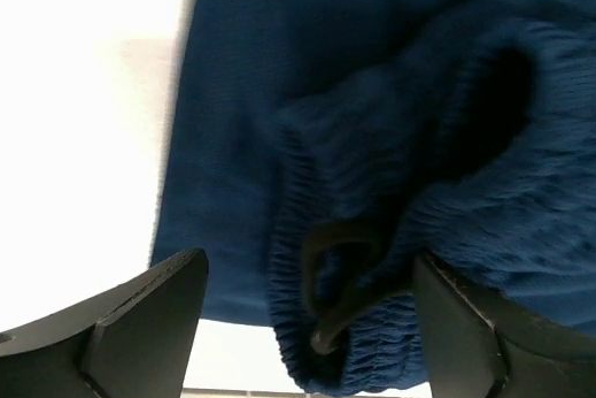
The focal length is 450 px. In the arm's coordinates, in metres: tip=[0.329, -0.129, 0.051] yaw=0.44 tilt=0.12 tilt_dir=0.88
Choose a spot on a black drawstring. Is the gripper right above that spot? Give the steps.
Black drawstring: at (356, 299)
Going straight down, the gripper lands at: (304, 230)
Offset right in the image ≈ 0.016 m
Offset up in the image ≈ -0.018 m
Image right, in the arm's axes = (cos(yaw), sin(yaw)) = (cos(0.44), sin(0.44)) = (0.905, 0.426)
Image up, in the arm's axes = (-sin(yaw), cos(yaw)) = (-0.426, 0.905)
Move = offset right × image right + offset up × image up = 0.016 × (0.905, 0.426) + (-0.018) × (-0.426, 0.905) = (0.022, -0.009) m
New position = tip + move = (0.329, -0.129) + (0.022, -0.009) = (0.351, -0.138) m
Length of the move = √(0.022² + (-0.009)²) = 0.024 m
Lined up (within 0.02 m)? 0.024 ≥ 0.02, so no
